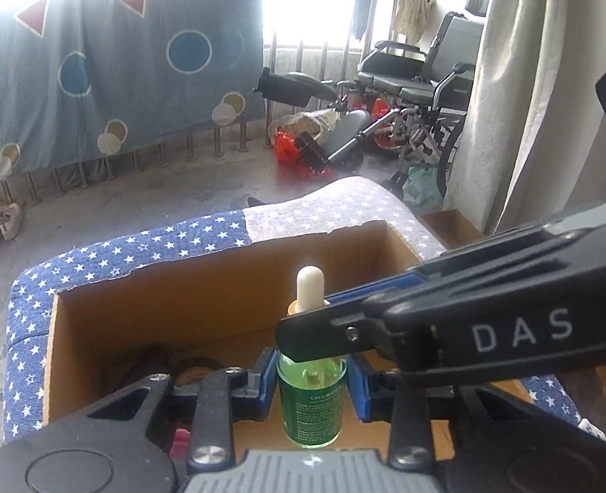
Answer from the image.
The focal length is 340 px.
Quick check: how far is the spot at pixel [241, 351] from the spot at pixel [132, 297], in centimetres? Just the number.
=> 12
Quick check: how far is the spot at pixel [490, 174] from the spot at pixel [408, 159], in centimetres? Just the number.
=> 37
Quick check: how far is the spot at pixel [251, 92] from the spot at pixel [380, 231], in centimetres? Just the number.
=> 149
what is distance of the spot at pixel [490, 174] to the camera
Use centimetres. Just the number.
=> 102
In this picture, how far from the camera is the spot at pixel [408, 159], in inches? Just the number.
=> 51
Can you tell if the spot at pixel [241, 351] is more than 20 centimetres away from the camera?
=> yes
